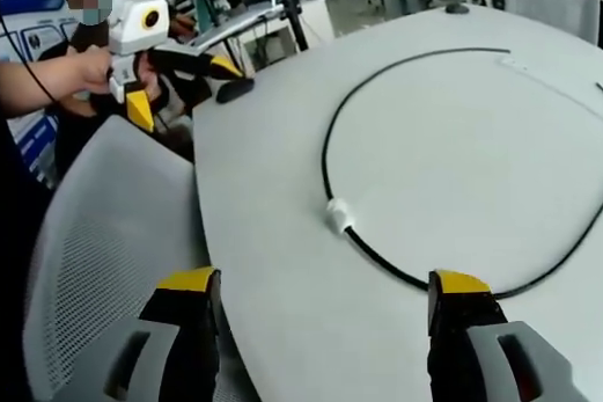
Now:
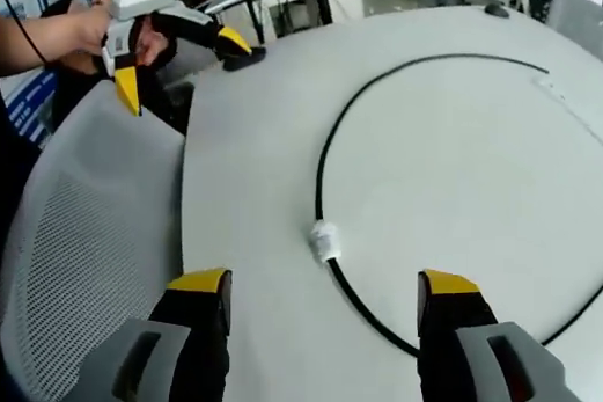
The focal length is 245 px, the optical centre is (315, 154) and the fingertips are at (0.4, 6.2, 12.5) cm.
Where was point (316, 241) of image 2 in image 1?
[332, 216]
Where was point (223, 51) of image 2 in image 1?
[218, 78]
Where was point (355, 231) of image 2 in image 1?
[366, 207]
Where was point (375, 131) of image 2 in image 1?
[365, 126]
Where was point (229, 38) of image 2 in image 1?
[222, 65]
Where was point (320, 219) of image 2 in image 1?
[331, 198]
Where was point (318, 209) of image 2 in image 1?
[328, 190]
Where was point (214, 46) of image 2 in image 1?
[208, 74]
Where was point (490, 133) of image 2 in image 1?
[464, 111]
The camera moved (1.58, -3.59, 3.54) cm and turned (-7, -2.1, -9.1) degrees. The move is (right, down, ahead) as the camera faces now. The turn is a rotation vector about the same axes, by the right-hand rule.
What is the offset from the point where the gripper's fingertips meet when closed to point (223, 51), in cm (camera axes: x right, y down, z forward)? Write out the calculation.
Match in image 1: (218, 78)
Lens distortion: too large to triangulate
Depth by eye ≈ 25.2 cm
Right of the camera ≈ -10.6 cm
Down from the camera ≈ -11.9 cm
Offset = (right, down, depth) - fingertips = (-10.6, -11.9, 25.2) - (0.4, 6.2, 12.5) = (-11.0, -18.1, 12.7) cm
Between the fingers? no
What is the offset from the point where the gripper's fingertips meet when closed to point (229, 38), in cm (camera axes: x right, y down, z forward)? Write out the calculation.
Match in image 1: (222, 65)
Lens distortion: too large to triangulate
Depth by eye ≈ 24.3 cm
Right of the camera ≈ -9.7 cm
Down from the camera ≈ -13.1 cm
Offset = (right, down, depth) - fingertips = (-9.7, -13.1, 24.3) - (0.4, 6.2, 12.5) = (-10.1, -19.3, 11.8) cm
Between the fingers? no
